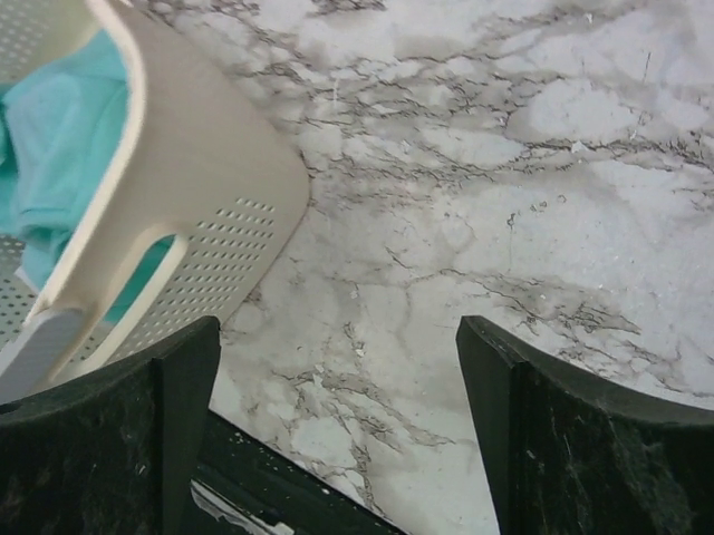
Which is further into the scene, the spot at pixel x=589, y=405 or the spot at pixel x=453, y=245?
The spot at pixel x=453, y=245 is the farther one.

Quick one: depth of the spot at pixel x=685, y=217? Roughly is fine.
Around 28 cm.

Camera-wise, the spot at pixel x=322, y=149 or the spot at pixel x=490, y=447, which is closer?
It's the spot at pixel x=490, y=447.

